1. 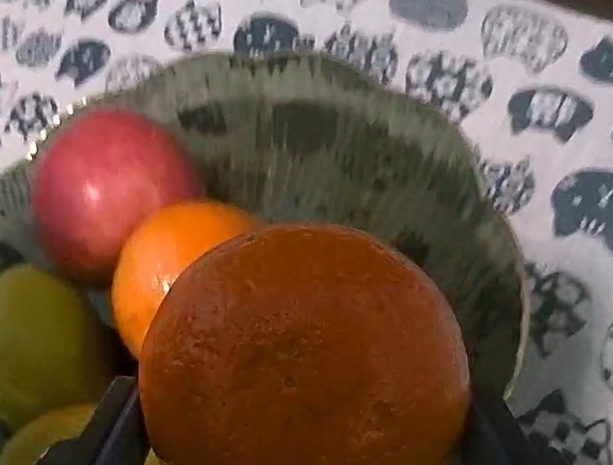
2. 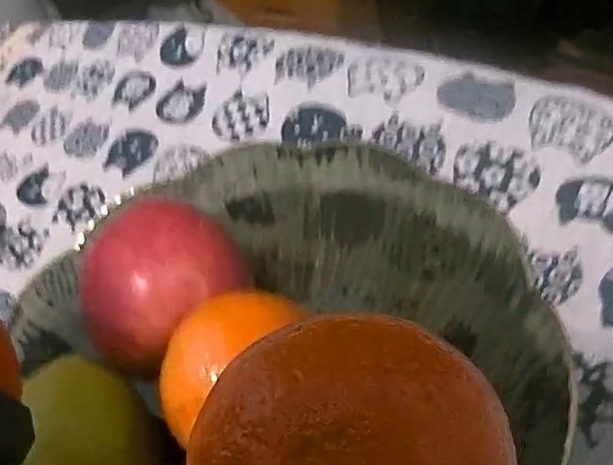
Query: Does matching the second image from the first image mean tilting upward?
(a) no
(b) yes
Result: b
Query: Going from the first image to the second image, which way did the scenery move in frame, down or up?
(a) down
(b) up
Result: a
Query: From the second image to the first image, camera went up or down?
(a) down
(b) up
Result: a
